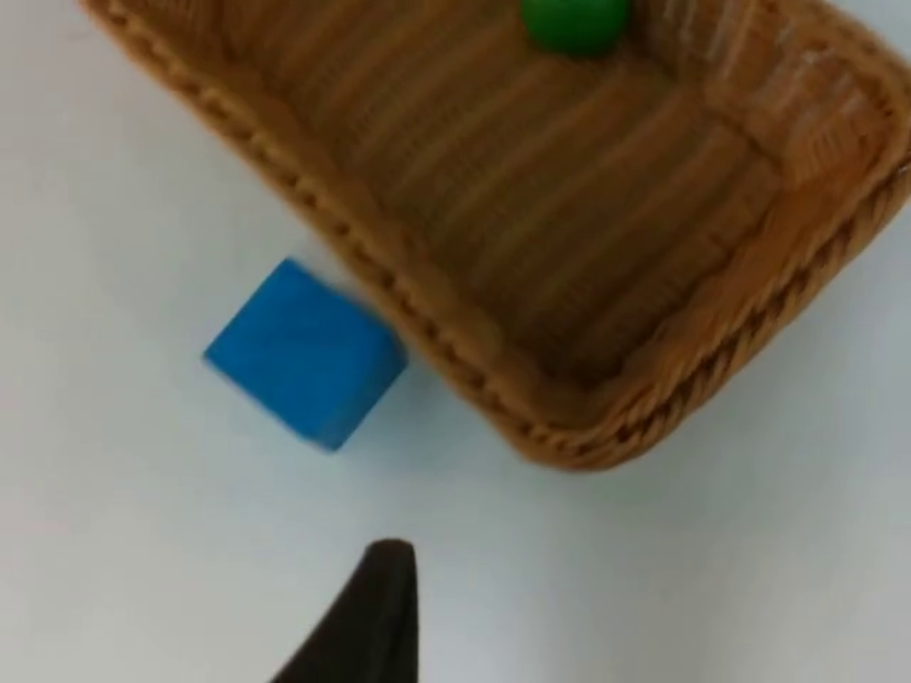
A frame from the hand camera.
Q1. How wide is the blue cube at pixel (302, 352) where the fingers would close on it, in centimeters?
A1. 6.2 centimeters.

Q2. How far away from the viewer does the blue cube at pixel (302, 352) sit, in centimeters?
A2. 30.4 centimeters.

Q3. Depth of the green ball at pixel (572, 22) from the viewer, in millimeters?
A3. 335 millimeters.

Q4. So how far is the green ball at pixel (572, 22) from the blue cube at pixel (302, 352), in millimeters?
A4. 164 millimeters.

